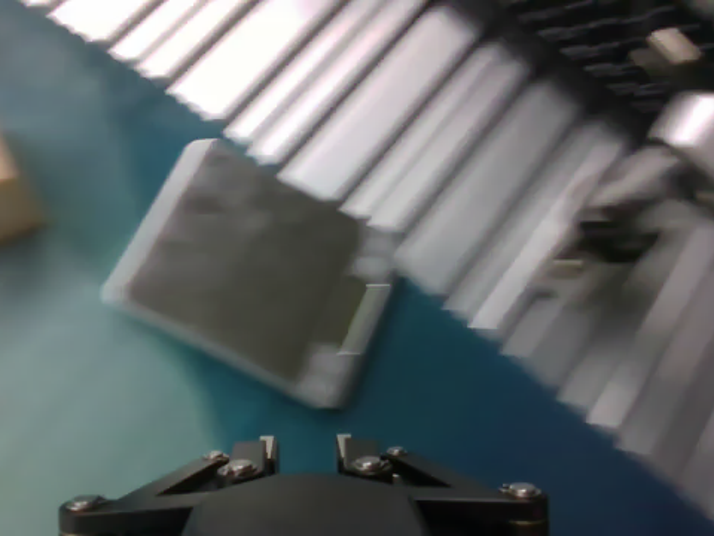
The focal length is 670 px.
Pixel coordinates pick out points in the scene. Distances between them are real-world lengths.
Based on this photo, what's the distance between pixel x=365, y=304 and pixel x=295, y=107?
0.129 m
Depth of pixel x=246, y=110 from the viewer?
0.391 m
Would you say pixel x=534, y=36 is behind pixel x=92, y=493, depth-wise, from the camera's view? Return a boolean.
true
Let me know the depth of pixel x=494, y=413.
0.368 m
